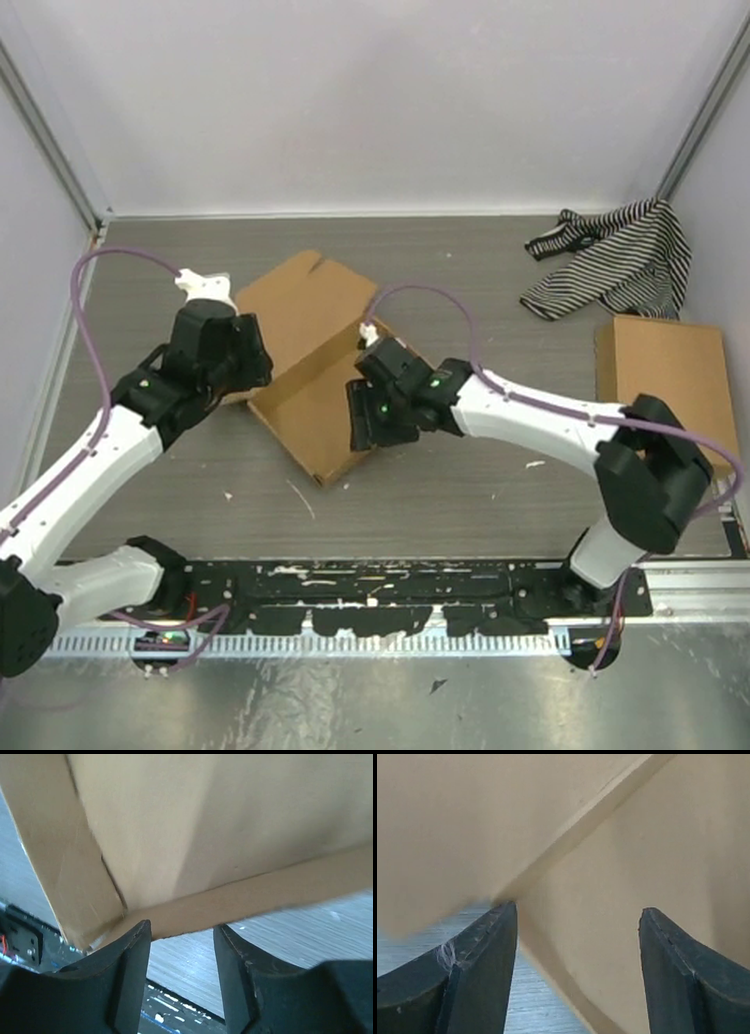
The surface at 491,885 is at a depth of 0.235 metres.
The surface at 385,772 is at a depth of 0.230 metres.
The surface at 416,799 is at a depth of 0.231 metres.
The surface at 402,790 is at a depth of 0.230 metres.
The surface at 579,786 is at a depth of 0.240 metres.
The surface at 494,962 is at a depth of 0.115 metres.
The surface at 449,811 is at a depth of 0.232 metres.
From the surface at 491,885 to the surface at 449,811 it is 0.047 metres.
